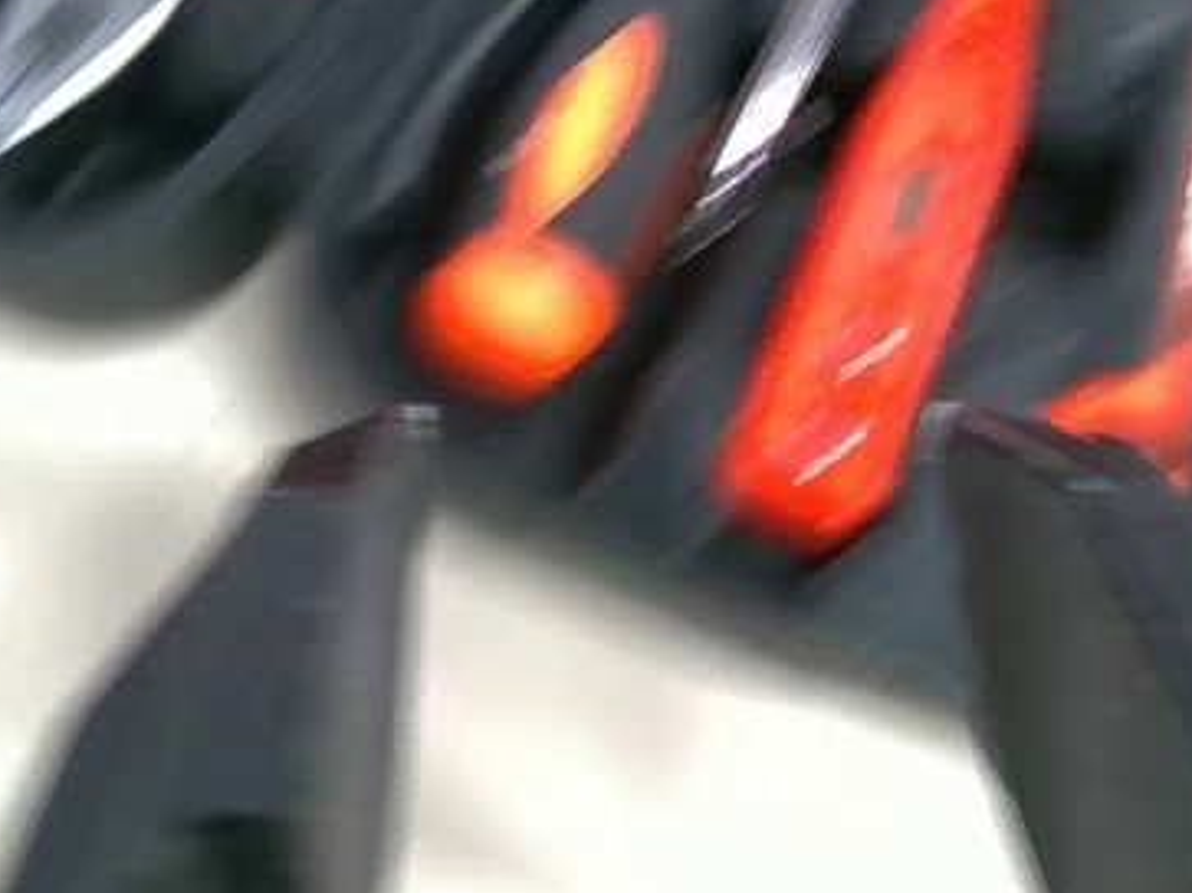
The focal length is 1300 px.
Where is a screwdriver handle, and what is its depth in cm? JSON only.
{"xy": [602, 132], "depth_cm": 15.7}
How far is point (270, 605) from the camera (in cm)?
7.2
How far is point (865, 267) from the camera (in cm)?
15.4
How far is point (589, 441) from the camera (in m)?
0.146
